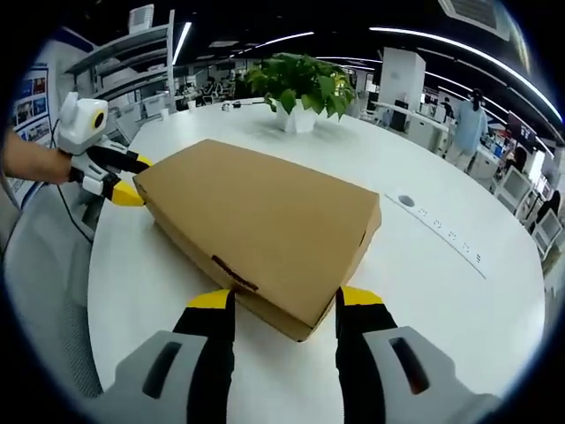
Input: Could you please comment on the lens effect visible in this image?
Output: The image has a wide fisheye look, with curved lines and dark corners.
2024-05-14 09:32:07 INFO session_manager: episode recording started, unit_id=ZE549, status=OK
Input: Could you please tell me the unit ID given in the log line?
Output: ZE549
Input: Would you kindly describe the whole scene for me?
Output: The photo shows a bright white table in a large indoor workspace, with a brown cardboard box and a leafy green plant in a white pot. Gripper fingers with yellow tips are visible at the bottom and on the left. Shelves, chairs, desks and a person in a light blue top appear in the background.
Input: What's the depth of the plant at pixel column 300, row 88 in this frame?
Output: 18.8 inches
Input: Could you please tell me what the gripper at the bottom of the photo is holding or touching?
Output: The brown cardboard box
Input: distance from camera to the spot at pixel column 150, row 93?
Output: 117.8 inches
